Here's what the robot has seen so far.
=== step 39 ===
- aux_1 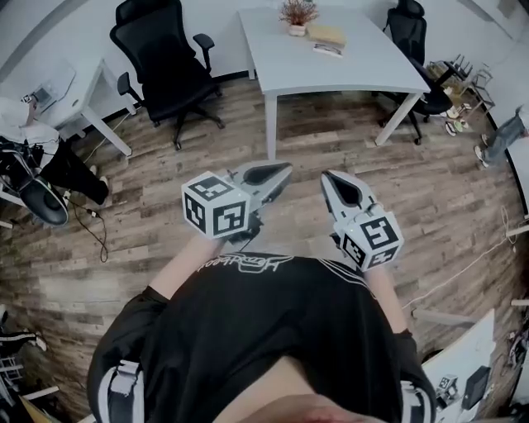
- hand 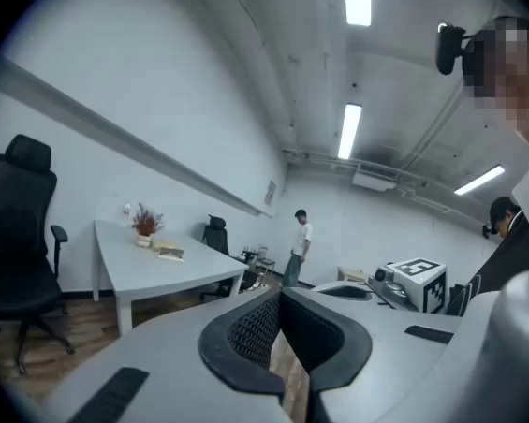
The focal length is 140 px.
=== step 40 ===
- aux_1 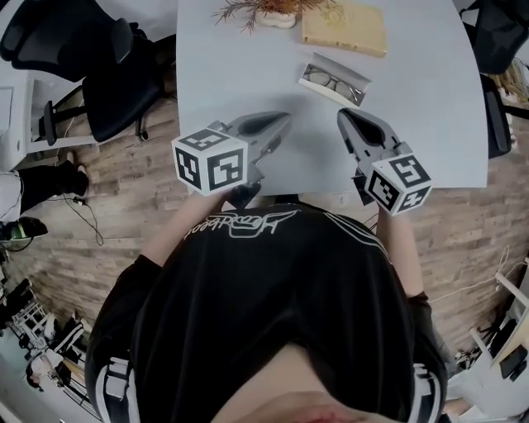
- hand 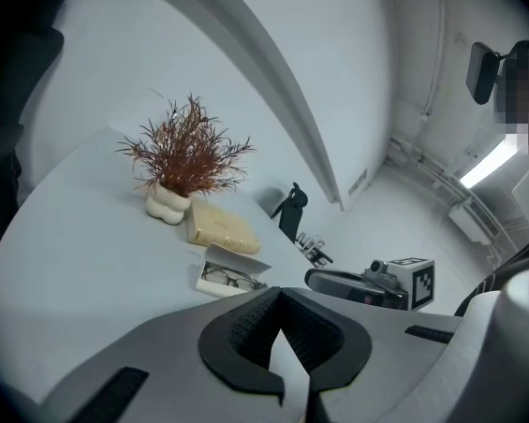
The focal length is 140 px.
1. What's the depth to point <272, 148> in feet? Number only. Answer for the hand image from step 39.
9.2
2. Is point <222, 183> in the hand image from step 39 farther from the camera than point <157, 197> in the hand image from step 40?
Yes.
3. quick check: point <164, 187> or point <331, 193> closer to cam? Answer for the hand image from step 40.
point <164, 187>
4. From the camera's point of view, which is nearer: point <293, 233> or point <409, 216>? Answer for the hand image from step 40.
point <293, 233>
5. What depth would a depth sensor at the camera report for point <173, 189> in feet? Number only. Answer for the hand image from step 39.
4.7
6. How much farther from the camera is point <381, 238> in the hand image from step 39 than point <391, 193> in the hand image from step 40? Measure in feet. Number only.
1.3
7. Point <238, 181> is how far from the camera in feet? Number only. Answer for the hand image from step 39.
7.0
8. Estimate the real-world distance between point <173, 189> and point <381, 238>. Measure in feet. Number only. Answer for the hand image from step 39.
13.1
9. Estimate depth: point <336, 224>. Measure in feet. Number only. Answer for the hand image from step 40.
9.1
